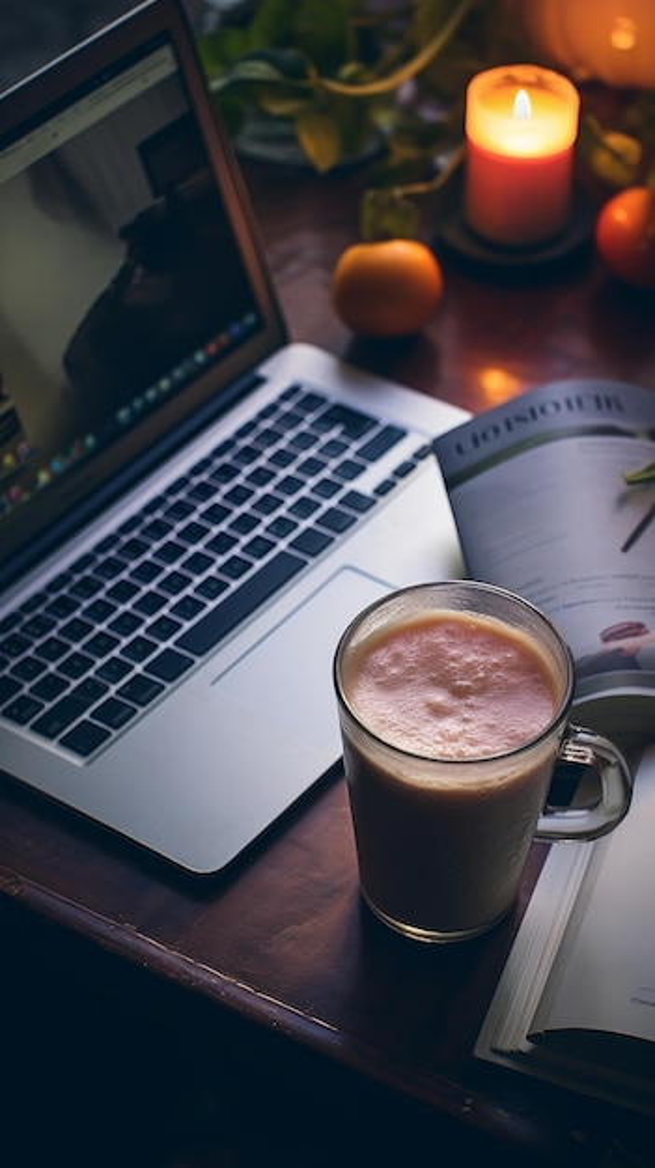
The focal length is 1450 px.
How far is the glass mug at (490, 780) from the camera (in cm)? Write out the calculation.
Edges: (468, 582), (468, 939)
True size: about 17.2 cm
Apparent size = 939 - 582 = 357 px
Distance from the camera = focal length * true size / apparent size = 1450 * 17.2 / 357 = 69.9 cm
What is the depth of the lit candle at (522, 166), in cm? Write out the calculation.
Edges: (522, 65), (522, 245)
True size: about 14.2 cm
Apparent size = 245 - 65 = 180 px
Distance from the camera = focal length * true size / apparent size = 1450 * 14.2 / 180 = 114.4 cm
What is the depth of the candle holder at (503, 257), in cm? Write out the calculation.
Edges: (437, 251), (595, 219)
True size: about 13.2 cm
Apparent size = sqrt((595 - 437)^2 + (251 - 219)^2) = 161 px
Distance from the camera = focal length * true size / apparent size = 1450 * 13.2 / 161 = 118.9 cm
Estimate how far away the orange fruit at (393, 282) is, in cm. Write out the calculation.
Edges: (331, 286), (443, 286)
True size: about 8.4 cm
Apparent size = 443 - 331 = 112 px
Distance from the camera = focal length * true size / apparent size = 1450 * 8.4 / 112 = 108.8 cm
